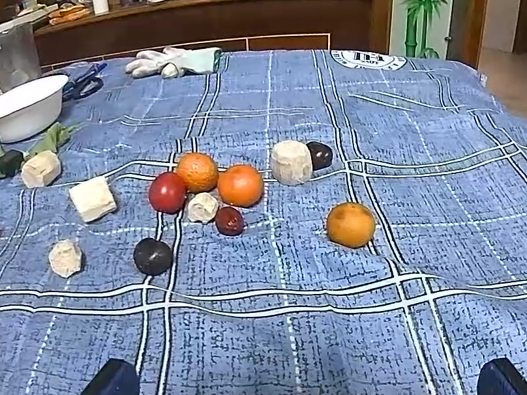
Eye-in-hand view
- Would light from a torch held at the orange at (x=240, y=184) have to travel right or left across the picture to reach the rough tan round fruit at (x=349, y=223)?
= right
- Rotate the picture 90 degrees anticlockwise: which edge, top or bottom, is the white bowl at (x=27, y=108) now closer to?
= bottom
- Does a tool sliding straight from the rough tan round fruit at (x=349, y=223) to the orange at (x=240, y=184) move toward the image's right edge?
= no
